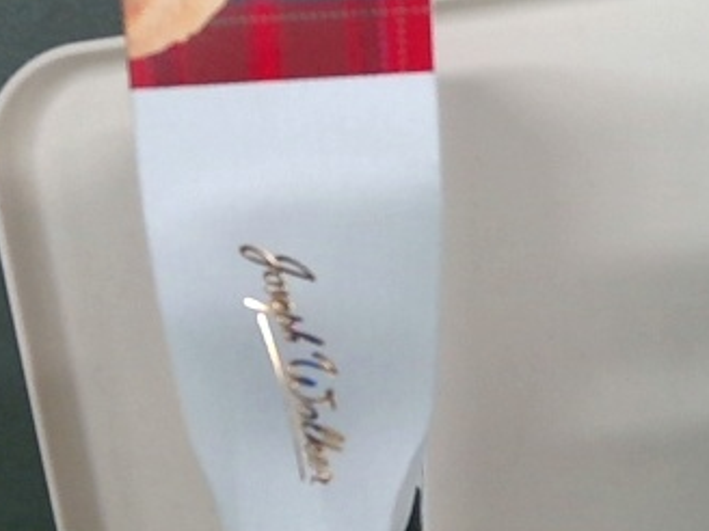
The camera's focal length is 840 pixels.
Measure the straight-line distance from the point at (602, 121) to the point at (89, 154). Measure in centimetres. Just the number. 14.7
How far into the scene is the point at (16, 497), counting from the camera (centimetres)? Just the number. 26.4
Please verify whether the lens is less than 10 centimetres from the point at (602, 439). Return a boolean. False
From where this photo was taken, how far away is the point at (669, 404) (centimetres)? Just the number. 24.3
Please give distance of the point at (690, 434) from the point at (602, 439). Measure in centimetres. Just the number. 2.6
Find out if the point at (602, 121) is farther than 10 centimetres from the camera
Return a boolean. True
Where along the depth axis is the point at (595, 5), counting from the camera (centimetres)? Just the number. 22.6
